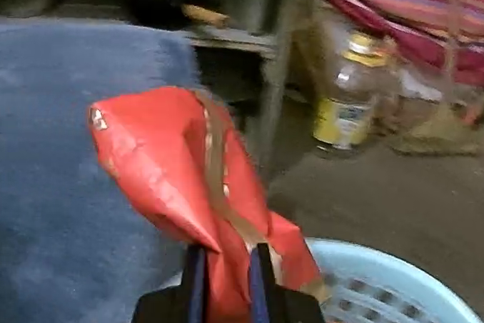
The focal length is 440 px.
Would the left-right distance between the red wrapper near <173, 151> and the plastic bottle near <344, 115> start shrinking if the red wrapper rolled toward the right of the picture?
Answer:
Yes
In a horizontally flipped copy of this photo, is the plastic bottle near <344, 115> to the left or right of the red wrapper?
Answer:
Left
Pulled directly away from the camera, would the red wrapper lead the way ahead of the plastic bottle near <344, 115>?
Answer:
No
